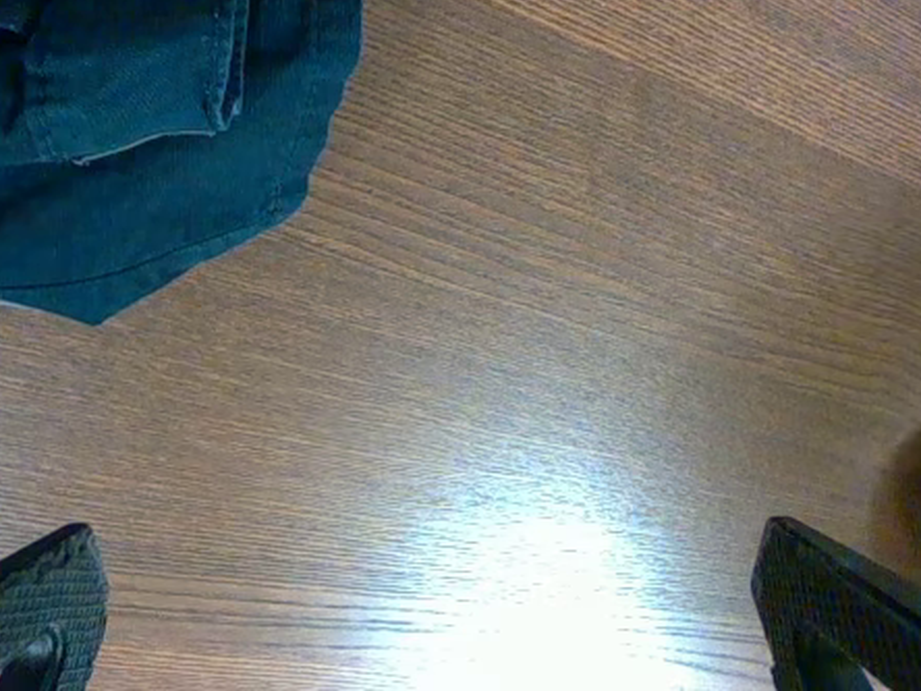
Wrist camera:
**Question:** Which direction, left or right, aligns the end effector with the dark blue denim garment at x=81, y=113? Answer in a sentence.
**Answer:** Relative to my fingers, the dark blue denim garment at x=81, y=113 is on my left.

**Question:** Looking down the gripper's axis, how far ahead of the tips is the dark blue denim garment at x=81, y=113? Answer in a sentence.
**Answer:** The forward offset of the dark blue denim garment at x=81, y=113 from the gripper's fingertips along the tool axis is 5.9 cm.

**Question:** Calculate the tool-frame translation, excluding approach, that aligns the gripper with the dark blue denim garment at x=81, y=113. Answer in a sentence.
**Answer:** The in-plane displacement from the gripper axis to the dark blue denim garment at x=81, y=113 amounts to 6.6 cm left and 5.2 cm up.

